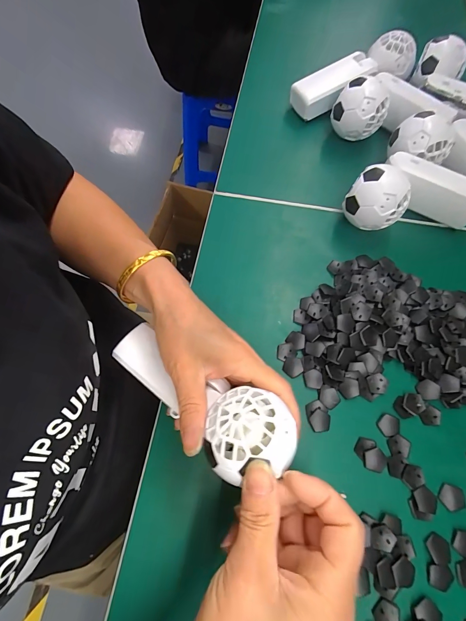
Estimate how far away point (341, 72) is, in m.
0.358
